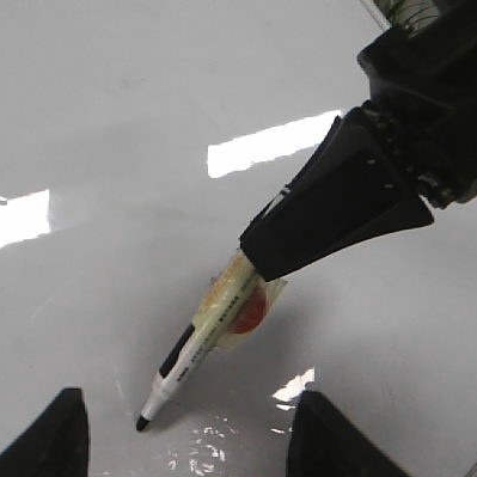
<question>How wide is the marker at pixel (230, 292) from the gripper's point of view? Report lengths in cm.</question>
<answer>1.4 centimeters</answer>
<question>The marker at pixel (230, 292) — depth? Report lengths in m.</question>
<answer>0.257 meters</answer>
